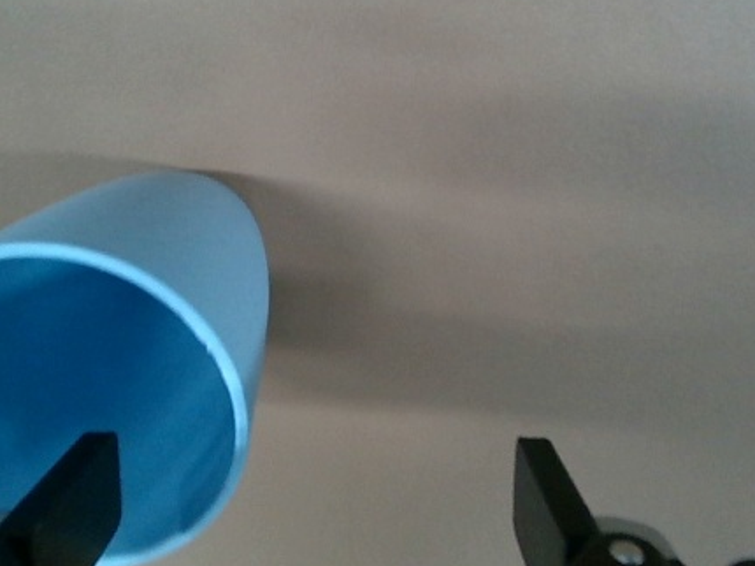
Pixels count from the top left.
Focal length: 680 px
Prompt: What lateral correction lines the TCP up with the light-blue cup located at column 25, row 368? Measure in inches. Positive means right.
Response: -3.2

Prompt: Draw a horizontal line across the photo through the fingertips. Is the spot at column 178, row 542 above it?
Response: no

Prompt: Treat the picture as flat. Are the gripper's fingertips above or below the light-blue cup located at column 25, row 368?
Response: below

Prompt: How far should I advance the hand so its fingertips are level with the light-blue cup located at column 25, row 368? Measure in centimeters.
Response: 2.1

